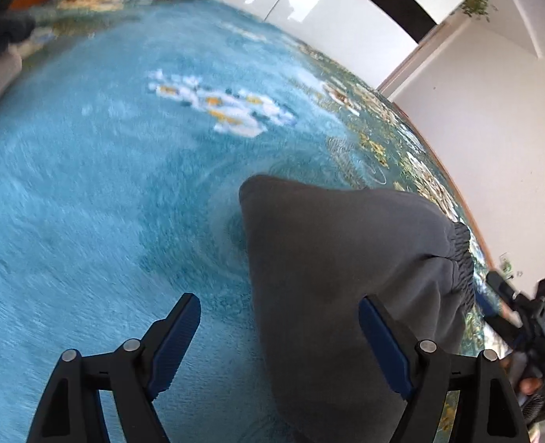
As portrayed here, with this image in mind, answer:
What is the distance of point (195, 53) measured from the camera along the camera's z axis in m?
0.352

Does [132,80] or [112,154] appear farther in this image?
[132,80]

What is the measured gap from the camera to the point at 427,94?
2.347 m

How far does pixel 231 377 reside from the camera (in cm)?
12.2

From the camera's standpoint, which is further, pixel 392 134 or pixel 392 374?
pixel 392 134

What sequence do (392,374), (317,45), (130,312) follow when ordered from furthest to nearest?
(317,45), (130,312), (392,374)

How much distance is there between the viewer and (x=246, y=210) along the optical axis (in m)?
0.173

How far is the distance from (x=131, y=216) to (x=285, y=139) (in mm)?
224

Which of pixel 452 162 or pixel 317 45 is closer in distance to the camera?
pixel 317 45

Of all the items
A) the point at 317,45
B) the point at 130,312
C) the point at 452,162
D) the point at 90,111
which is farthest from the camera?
the point at 452,162

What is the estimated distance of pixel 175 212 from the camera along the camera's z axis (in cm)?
17.0

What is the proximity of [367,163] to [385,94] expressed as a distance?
3371 millimetres

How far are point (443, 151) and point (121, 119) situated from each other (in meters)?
3.002

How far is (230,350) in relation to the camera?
0.133 m

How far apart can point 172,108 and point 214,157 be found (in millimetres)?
89

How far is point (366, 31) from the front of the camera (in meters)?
1.227

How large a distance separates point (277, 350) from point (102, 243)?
12.8cm

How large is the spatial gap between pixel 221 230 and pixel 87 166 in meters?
0.126

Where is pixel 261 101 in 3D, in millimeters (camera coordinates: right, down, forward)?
(-18, -186, 343)

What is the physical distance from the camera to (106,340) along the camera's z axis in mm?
99

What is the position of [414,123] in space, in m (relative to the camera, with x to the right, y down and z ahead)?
(1.844, -1.300, 2.562)

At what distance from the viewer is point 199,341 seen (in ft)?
0.418

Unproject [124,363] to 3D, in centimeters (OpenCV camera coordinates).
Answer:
(-4.7, 4.4, 5.5)
